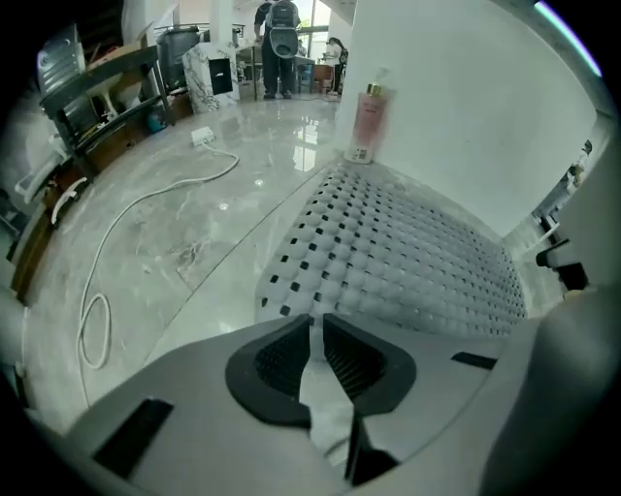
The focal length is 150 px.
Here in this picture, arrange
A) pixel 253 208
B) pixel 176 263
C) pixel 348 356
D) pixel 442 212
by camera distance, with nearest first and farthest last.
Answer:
pixel 348 356 < pixel 176 263 < pixel 253 208 < pixel 442 212

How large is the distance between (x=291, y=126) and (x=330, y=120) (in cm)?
26.9

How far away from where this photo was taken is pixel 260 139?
0.451m

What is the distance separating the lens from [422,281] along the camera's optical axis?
0.188 metres

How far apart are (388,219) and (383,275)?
11.8 centimetres

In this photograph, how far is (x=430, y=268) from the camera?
0.202 meters

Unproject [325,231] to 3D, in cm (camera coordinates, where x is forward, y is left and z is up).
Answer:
(21.9, -2.1, 2.0)

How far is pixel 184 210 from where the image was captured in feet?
0.793

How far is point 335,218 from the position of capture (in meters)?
0.236

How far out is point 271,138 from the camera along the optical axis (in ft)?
1.503

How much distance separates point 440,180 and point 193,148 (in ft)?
2.828

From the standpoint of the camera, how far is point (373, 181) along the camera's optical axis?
0.325 metres

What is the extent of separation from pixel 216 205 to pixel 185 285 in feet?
0.519

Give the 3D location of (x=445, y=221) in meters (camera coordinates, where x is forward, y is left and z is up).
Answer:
(0.278, -0.320, 0.055)

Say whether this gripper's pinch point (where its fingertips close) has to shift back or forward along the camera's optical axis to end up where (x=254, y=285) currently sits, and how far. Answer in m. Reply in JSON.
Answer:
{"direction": "forward", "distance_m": 0.068}

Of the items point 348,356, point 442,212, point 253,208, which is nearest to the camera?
point 348,356

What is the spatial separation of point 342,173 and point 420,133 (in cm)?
25.0

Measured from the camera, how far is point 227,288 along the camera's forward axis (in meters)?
0.172

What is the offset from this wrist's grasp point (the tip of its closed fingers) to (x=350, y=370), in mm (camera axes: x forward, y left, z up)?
(-45, -14, -17)

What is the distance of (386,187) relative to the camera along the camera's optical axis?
1.050 ft

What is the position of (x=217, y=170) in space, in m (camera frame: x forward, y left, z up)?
(0.323, 0.246, 0.192)

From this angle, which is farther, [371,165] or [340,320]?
[371,165]

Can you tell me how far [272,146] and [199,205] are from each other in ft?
0.987

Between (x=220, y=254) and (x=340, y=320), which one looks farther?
(x=220, y=254)

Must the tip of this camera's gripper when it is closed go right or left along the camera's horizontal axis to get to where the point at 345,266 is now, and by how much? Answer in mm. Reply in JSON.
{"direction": "right", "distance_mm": 37}

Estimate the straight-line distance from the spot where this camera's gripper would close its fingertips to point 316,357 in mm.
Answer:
75

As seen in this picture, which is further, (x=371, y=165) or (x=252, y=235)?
(x=371, y=165)
